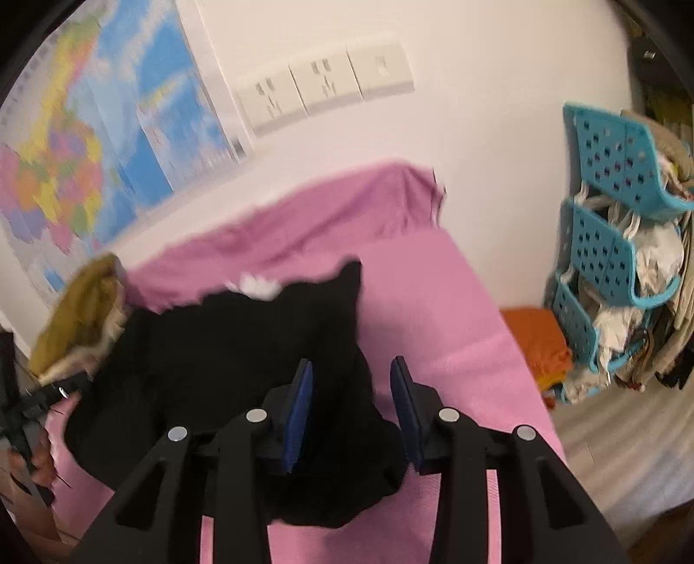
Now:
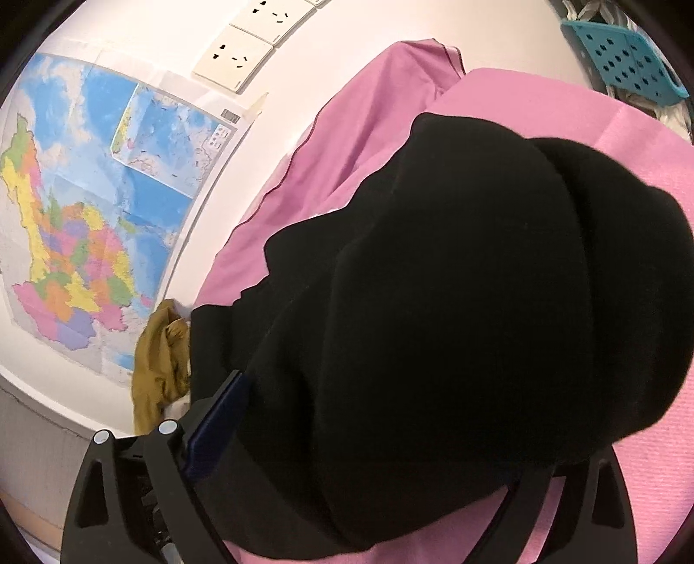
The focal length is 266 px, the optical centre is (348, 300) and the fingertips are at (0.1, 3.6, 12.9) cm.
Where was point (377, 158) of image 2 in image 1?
[317, 260]
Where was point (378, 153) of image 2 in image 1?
[321, 253]
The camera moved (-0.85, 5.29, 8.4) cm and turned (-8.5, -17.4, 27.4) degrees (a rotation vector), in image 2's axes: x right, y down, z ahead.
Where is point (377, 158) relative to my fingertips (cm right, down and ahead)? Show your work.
Match in image 1: (317, 260)
Lens distortion: too large to triangulate
Depth by eye: about 25.8 cm
Right of the camera: about 3.1 cm
Down from the camera: about -15.3 cm
Offset = (right, down, depth) - fingertips = (3.1, -15.3, 25.8) - (0.1, 3.6, 12.9) = (3.0, -18.9, 12.9) cm
Between the fingers? no
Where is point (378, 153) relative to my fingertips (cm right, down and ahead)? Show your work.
Match in image 1: (321, 253)
Lens distortion: too large to triangulate
Depth by eye: about 26.0 cm
Right of the camera: about 3.2 cm
Down from the camera: about -16.1 cm
Offset = (right, down, depth) - fingertips = (3.2, -16.1, 26.0) - (0.1, 3.6, 12.9) = (3.1, -19.7, 13.1) cm
Between the fingers? no
